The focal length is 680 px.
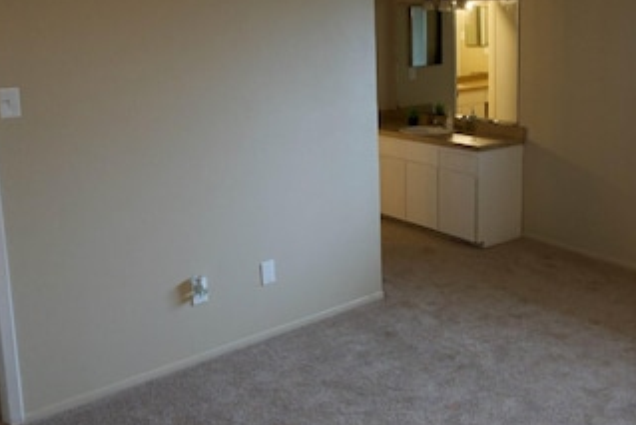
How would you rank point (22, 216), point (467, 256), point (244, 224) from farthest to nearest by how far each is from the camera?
1. point (467, 256)
2. point (244, 224)
3. point (22, 216)

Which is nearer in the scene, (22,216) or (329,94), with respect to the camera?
(22,216)

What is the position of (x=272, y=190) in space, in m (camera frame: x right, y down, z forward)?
(-0.24, -0.13, 3.66)

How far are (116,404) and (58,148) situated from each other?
119 cm

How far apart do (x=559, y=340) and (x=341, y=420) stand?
1.31 m

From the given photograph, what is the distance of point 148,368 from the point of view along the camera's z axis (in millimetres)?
3464

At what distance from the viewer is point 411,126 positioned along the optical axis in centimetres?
578

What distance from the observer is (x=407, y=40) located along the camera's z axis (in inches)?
232

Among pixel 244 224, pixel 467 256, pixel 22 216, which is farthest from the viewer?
pixel 467 256

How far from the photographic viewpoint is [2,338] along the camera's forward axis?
307 cm

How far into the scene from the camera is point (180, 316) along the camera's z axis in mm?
3499

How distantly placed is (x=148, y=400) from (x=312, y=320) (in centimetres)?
103

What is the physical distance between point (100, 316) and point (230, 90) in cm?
121

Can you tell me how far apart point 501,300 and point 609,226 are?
1.10 meters

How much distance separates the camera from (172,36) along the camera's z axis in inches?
124

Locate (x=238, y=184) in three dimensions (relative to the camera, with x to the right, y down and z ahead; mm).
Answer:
(-403, -153, 3535)

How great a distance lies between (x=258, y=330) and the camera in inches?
149

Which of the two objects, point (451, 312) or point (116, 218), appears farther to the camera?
point (451, 312)

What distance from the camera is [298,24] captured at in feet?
11.6

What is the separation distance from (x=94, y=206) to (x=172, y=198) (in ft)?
1.19

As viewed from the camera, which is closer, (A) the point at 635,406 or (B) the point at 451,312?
(A) the point at 635,406

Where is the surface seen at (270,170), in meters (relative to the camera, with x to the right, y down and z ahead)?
(-0.25, -0.23, 3.63)

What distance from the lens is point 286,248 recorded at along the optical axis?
3.78 meters
